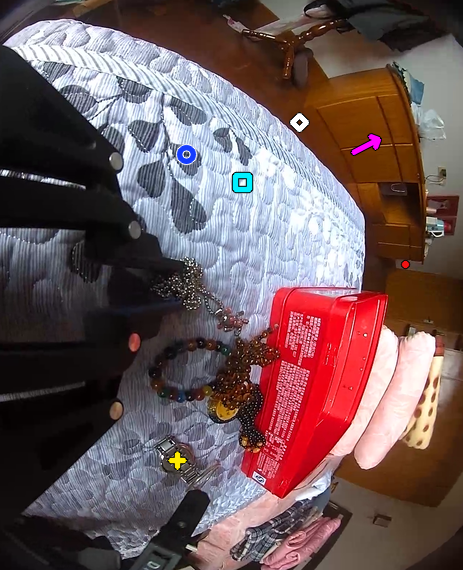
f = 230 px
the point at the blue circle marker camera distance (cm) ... 11.9
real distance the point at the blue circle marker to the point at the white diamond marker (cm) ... 135.0
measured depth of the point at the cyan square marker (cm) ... 15.2
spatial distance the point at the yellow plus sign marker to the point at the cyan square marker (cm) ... 21.9
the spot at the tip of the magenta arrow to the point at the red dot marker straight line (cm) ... 292.7
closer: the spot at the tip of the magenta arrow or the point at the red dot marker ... spot at the tip of the magenta arrow
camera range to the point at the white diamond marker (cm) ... 103.5
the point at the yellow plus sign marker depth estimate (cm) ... 13.3
